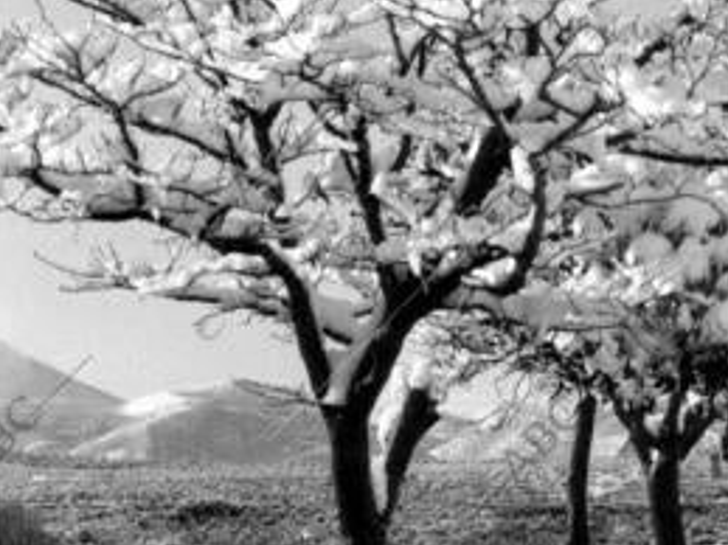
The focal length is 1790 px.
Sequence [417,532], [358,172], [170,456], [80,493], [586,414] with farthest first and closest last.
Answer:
[170,456] > [80,493] > [417,532] > [586,414] > [358,172]

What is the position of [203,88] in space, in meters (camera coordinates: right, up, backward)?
(-0.87, 1.01, -9.74)

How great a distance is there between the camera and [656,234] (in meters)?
9.27

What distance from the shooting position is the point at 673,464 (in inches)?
544

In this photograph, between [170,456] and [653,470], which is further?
[170,456]

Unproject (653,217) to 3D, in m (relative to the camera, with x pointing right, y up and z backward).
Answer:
(1.49, 0.28, -9.43)

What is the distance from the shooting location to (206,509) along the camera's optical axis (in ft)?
155

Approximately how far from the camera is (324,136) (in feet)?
30.9

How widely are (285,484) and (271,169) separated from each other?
46.4 meters

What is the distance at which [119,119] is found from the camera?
9218 mm

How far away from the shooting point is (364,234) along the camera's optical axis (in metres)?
9.86

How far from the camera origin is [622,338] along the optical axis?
411 inches

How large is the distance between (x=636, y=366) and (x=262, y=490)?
1656 inches

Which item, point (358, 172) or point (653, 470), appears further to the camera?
point (653, 470)

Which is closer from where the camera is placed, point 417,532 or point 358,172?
point 358,172

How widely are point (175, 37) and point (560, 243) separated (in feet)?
8.07

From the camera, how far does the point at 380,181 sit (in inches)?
343

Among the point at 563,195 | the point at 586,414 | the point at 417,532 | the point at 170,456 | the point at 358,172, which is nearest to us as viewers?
the point at 563,195

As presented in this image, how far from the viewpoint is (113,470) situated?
65.0m

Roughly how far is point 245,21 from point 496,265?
183 centimetres

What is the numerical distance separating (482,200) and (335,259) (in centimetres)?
90

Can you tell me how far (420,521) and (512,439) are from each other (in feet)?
88.7

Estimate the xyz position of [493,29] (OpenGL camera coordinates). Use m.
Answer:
(0.54, 1.03, -7.68)
